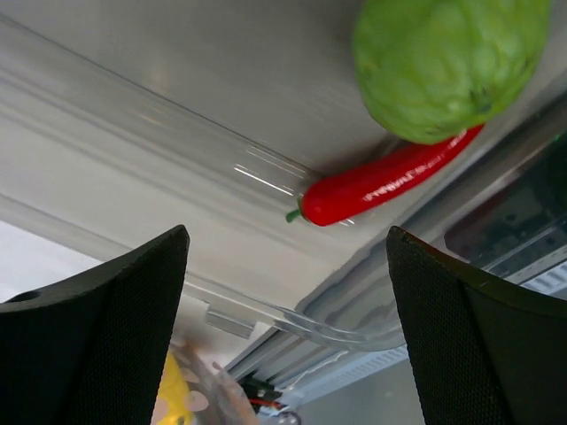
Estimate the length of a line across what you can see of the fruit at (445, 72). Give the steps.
Actual span: about 6.7 cm
Edges: (357, 72), (532, 72)
Span in pixels = 532 - 357 = 175 px
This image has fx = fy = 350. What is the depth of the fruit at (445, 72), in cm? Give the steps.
Depth = focal length * actual span / span in pixels = 350 * 6.7 / 175 = 13.4 cm
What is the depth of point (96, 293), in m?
0.09
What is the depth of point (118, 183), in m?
0.30
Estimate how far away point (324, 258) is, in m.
0.32
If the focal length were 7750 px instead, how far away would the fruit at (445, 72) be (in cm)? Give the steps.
Depth = focal length * actual span / span in pixels = 7750 * 6.7 / 175 = 296.7 cm
